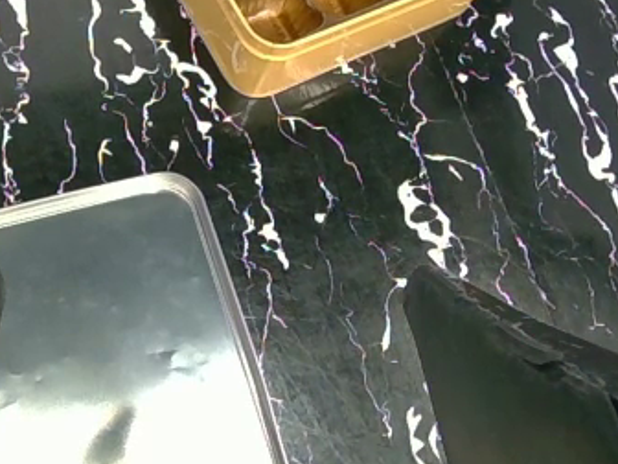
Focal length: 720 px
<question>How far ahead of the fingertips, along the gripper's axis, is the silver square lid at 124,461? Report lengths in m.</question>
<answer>0.04 m.</answer>
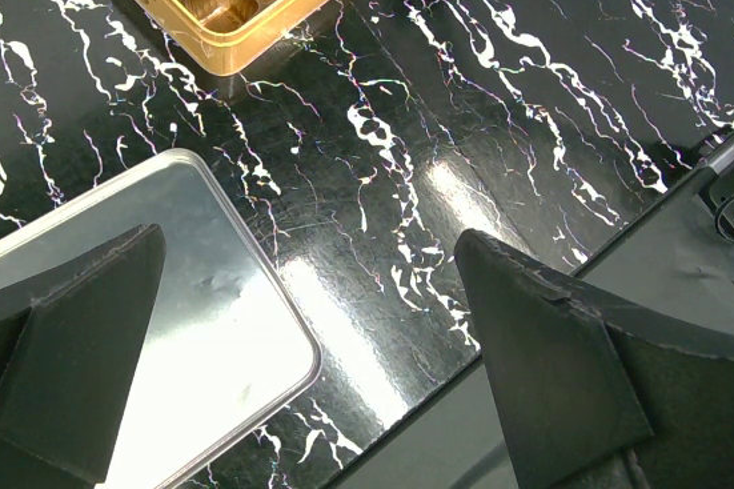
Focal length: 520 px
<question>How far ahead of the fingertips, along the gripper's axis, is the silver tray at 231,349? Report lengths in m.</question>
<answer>0.05 m.</answer>
